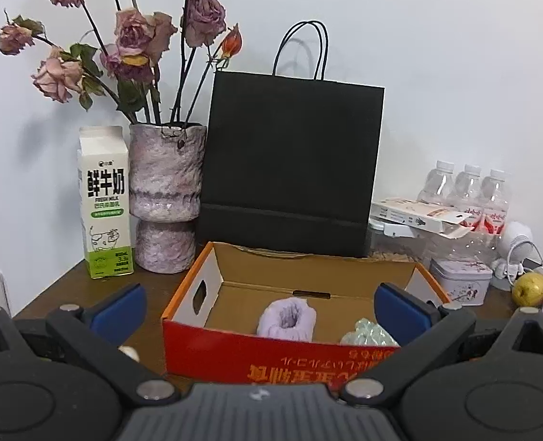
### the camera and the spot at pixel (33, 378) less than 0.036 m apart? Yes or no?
No.

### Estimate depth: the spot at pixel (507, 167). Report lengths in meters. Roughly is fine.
Approximately 0.60 m.

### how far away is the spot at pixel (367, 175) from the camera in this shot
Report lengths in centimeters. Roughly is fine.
Approximately 50 cm.

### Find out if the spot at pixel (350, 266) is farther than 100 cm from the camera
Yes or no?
No.

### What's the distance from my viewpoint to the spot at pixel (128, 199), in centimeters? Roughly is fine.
Approximately 52 cm.

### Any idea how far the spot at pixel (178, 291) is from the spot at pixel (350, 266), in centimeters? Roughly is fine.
Approximately 27 cm.

